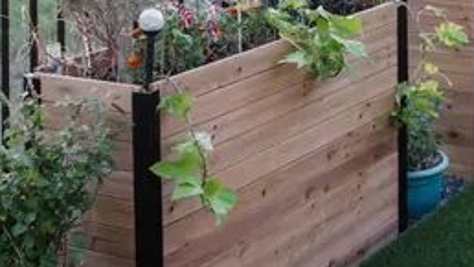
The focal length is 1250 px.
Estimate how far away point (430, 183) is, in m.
4.289
